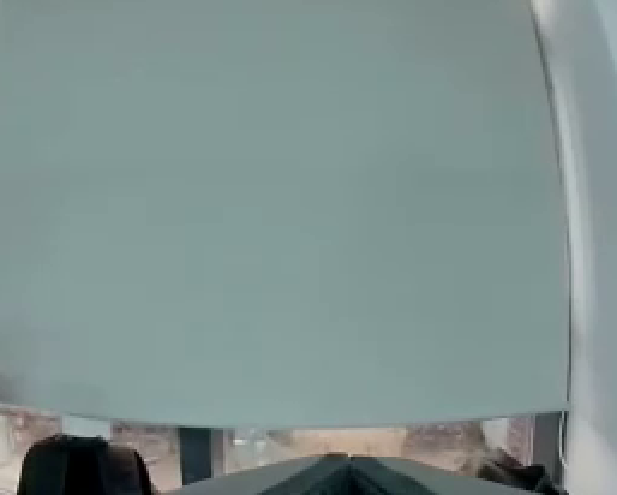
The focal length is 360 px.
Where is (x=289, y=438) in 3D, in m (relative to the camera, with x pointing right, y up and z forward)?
(-0.065, -0.572, 1.003)

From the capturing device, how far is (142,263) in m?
0.73

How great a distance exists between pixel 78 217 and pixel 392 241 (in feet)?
2.28

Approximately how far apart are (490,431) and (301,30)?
1.29 m

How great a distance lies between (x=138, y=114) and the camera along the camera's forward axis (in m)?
0.79

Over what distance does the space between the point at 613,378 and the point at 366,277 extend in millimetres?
605

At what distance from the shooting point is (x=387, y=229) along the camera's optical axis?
75.9 centimetres

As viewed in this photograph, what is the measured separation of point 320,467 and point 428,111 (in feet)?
2.84

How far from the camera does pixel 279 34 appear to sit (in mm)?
838

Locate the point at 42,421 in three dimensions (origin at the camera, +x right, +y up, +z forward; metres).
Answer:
(-0.651, -0.403, 0.720)

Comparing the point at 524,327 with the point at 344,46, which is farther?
the point at 344,46

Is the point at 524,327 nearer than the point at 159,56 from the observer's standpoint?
Yes

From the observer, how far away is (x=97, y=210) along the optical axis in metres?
0.75

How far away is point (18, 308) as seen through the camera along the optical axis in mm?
712

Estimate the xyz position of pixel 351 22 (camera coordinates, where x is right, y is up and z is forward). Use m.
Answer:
(0.101, 0.576, 0.851)

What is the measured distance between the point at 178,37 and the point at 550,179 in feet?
3.26

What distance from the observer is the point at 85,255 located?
0.73 m

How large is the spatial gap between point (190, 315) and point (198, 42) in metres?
0.65

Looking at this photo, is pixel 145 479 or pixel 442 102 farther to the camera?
pixel 442 102

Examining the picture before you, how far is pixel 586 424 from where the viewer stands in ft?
2.14

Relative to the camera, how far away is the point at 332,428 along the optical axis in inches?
27.09
